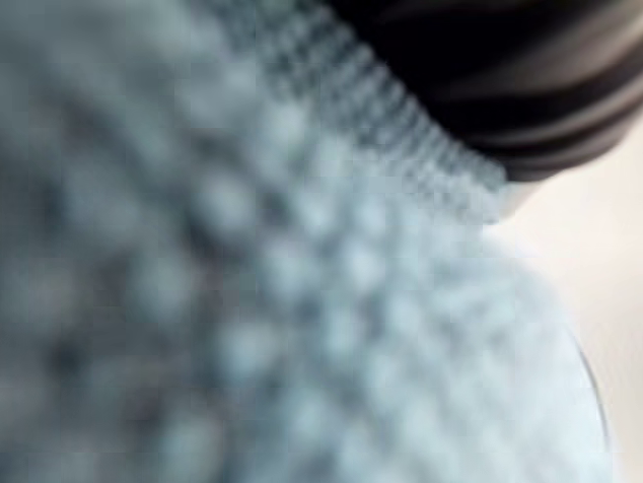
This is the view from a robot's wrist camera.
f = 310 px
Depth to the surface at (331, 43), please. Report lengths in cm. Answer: Looks like 8.0 cm.
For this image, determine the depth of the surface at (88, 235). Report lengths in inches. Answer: Close to 1.7 in.
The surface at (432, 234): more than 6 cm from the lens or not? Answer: Yes.
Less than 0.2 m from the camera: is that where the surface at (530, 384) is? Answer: Yes.
